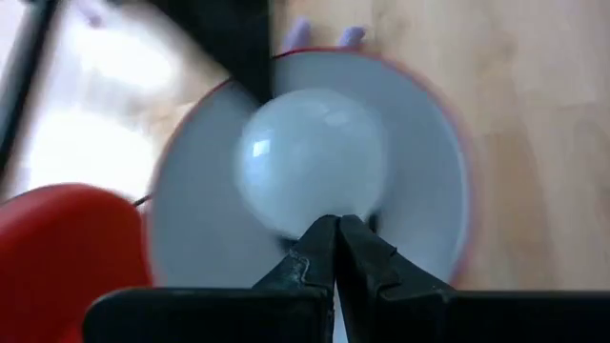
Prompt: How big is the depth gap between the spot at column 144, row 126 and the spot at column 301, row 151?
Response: 23.8cm.

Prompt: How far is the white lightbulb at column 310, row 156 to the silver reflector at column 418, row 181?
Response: 4.8cm.

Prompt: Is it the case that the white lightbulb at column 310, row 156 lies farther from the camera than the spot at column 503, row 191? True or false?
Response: False.

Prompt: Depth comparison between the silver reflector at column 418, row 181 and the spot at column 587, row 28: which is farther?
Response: The spot at column 587, row 28.

